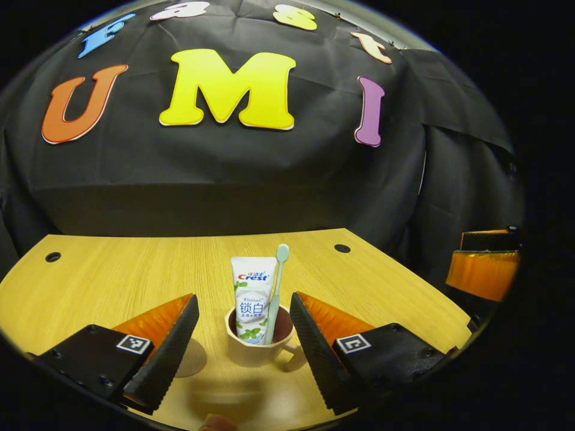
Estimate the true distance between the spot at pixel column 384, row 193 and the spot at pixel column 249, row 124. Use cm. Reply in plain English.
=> It's about 60 centimeters.
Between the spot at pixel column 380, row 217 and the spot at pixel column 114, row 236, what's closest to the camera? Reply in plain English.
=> It's the spot at pixel column 114, row 236.
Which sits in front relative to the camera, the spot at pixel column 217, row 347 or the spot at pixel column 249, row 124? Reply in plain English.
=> Going with the spot at pixel column 217, row 347.
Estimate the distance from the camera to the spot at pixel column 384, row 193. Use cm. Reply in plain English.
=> It's about 73 centimeters away.
